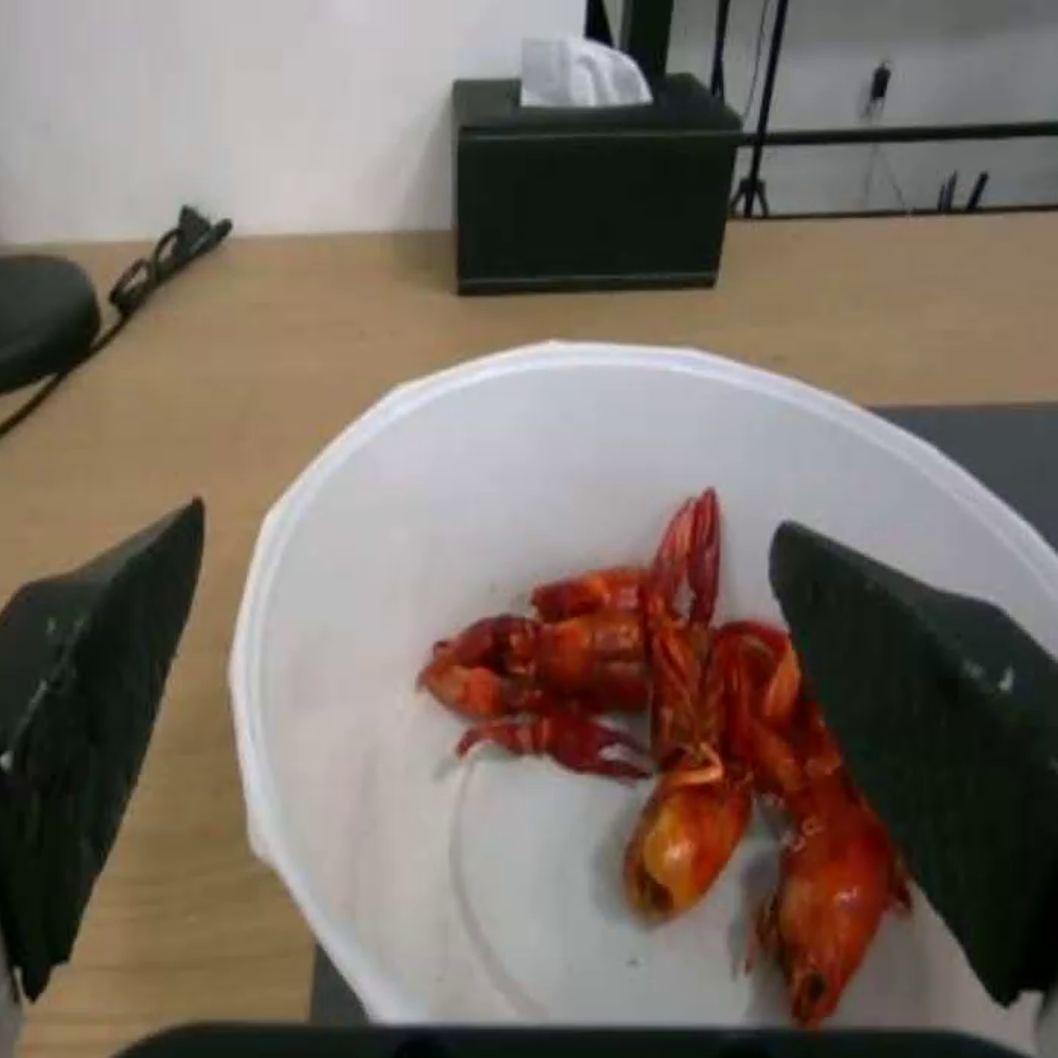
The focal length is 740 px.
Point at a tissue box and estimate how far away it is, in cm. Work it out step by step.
Position in the image: (572, 199)
Edge pixels: (455, 187), (732, 179)
Span in pixels = √((732 − 455)² + (187 − 179)²) = 277 px
Physical span ≈ 20.2 cm
Distance from the camera = focal length × physical span ÷ span in pixels = 740 × 20.2 ÷ 277 = 54.0 cm
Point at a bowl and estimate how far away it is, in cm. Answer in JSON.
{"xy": [456, 887], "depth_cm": 25.3}
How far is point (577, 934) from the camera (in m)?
0.241
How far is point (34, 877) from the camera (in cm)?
8.2
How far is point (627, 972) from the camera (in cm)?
23.3
